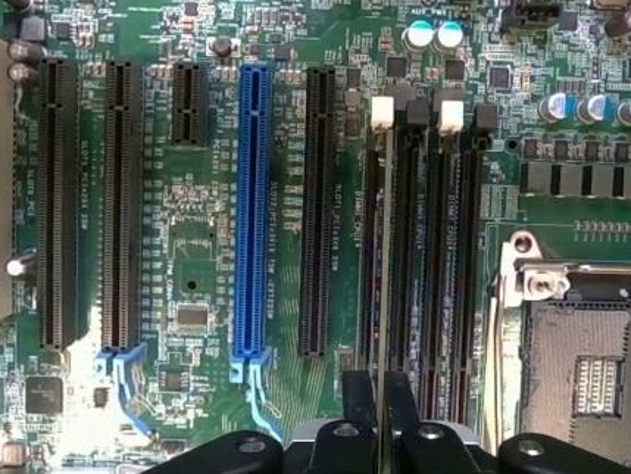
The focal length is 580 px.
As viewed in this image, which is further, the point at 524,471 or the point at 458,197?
the point at 458,197

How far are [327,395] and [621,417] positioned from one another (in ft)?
0.326

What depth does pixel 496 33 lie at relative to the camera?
0.183 m

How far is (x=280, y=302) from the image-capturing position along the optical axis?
0.191 meters

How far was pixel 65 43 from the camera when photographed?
18.3 centimetres

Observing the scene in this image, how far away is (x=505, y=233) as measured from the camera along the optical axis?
18.9cm

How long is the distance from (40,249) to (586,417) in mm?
185

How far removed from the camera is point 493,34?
18.3cm

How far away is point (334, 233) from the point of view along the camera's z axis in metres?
0.188

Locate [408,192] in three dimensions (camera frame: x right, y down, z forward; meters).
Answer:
(0.030, -0.014, 0.184)

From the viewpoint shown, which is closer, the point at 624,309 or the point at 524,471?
the point at 524,471

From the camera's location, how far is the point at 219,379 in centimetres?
19.3

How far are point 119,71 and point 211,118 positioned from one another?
0.031m

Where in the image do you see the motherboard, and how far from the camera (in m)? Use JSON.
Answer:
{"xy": [199, 223], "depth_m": 0.189}

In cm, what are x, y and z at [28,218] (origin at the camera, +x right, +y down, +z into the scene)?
(-9.2, -0.6, 18.7)

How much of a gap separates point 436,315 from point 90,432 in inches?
4.72

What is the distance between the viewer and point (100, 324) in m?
0.191
